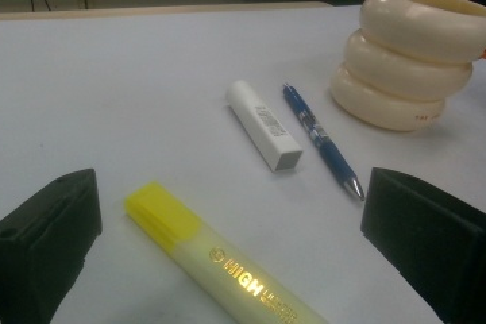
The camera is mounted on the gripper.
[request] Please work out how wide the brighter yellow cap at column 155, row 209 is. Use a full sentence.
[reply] The span of the brighter yellow cap at column 155, row 209 from edge to edge is 0.9 in.
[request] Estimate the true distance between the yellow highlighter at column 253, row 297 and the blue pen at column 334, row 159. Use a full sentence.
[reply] The vector from the yellow highlighter at column 253, row 297 to the blue pen at column 334, row 159 has a length of 5.0 in.
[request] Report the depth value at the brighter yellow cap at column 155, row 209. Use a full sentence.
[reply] The brighter yellow cap at column 155, row 209 is at a depth of 6.0 in.
